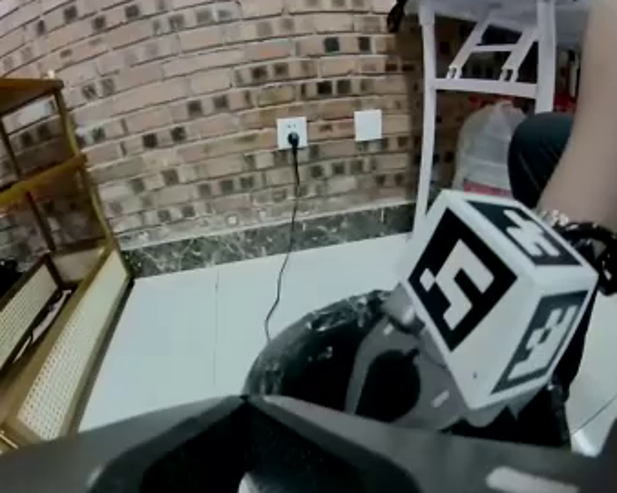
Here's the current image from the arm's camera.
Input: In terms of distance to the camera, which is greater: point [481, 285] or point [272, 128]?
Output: Point [272, 128].
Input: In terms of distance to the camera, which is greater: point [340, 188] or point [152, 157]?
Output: Point [340, 188].
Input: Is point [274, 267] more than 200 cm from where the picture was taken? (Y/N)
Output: N.
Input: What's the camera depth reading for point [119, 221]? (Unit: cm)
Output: 75.4 cm.
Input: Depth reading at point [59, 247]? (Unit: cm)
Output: 70.1 cm.
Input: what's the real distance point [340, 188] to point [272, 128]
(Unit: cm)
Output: 29.5 cm.
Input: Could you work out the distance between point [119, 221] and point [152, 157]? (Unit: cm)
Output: 24.5 cm.
